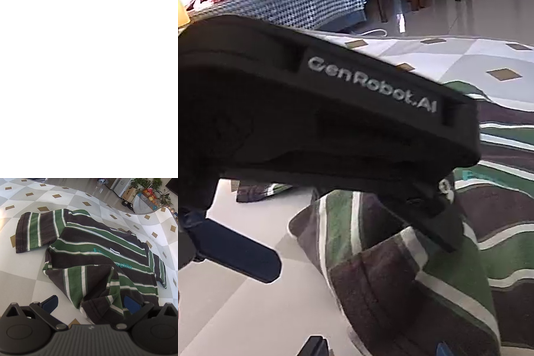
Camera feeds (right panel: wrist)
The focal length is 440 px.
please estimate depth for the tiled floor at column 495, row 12 100.8 in
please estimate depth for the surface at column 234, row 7 52.1 in
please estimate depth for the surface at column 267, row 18 58.3 in
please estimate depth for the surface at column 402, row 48 33.4 in
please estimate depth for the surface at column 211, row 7 49.7 in
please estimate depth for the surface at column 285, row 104 4.1 in
